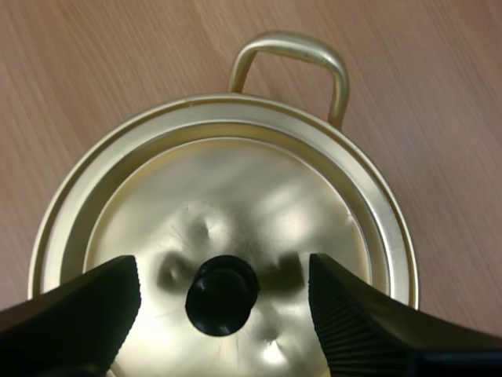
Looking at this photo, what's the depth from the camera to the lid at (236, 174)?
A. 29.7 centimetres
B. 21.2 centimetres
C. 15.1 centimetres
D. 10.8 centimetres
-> C
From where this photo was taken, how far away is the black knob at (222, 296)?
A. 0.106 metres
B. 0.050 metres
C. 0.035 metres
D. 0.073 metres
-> A
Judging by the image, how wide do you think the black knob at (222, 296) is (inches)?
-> 0.9 inches
